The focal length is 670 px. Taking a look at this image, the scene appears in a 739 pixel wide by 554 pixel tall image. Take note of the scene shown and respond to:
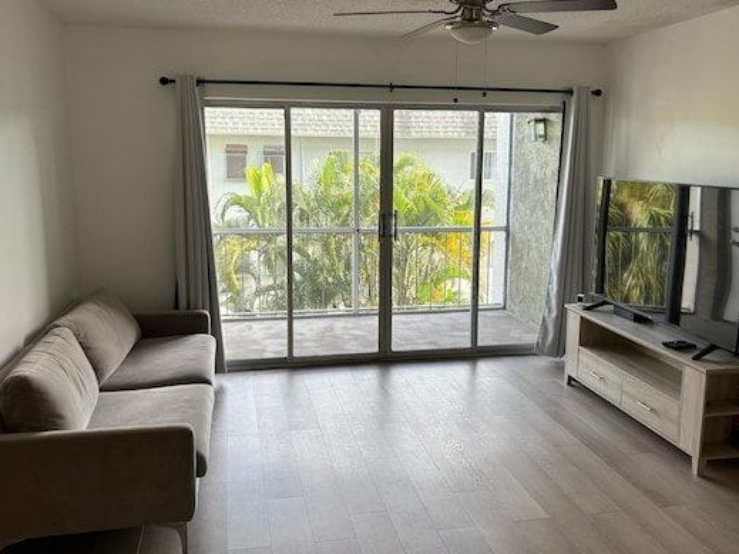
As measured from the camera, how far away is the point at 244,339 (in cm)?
535

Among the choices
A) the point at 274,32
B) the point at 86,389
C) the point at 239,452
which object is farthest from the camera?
the point at 274,32

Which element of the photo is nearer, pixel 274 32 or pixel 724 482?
pixel 724 482

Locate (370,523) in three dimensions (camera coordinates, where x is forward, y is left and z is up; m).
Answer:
(3.06, -0.01, -1.11)

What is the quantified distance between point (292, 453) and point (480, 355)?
2.29 m

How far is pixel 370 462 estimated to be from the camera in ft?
12.0

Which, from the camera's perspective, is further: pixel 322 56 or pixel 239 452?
pixel 322 56

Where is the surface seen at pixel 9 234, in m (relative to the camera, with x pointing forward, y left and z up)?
(3.29, 1.75, 0.21)

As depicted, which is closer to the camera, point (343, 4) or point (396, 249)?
point (343, 4)

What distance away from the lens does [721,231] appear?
11.8 feet

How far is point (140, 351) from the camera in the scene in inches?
166

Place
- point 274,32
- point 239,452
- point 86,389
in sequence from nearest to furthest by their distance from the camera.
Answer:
point 86,389, point 239,452, point 274,32

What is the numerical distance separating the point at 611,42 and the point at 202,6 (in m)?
3.10

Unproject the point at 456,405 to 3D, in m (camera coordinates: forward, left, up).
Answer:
(4.49, -0.58, -0.85)

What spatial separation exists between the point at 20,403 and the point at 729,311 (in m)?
3.42

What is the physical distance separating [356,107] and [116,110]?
1.72m

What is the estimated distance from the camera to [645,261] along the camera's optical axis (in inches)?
166

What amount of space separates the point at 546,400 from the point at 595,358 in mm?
442

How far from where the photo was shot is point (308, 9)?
13.0ft

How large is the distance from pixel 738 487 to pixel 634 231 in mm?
1653

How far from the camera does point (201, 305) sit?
486 centimetres

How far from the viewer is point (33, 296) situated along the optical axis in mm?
3672

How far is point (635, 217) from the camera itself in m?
4.31
